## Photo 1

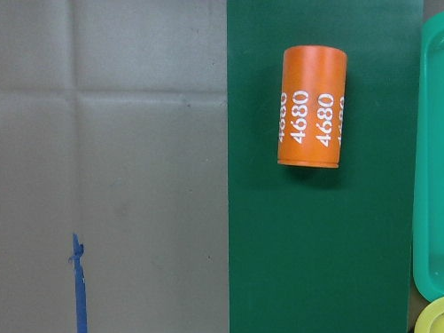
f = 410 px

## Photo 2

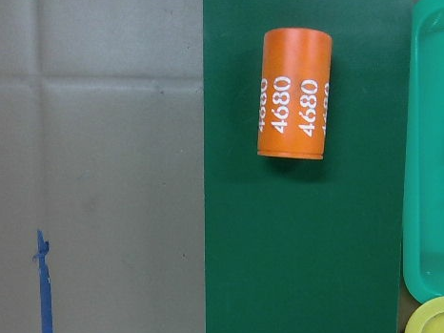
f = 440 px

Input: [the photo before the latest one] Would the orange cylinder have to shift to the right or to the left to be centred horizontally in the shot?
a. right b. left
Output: b
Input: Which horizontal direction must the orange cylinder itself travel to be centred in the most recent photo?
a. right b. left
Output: b
